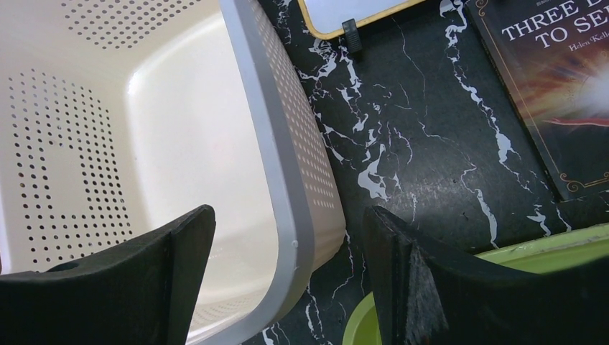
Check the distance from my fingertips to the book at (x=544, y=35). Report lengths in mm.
~298 mm
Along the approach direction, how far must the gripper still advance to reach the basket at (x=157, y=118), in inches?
~9.7 in
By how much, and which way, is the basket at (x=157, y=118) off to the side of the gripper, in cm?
left 18.6 cm
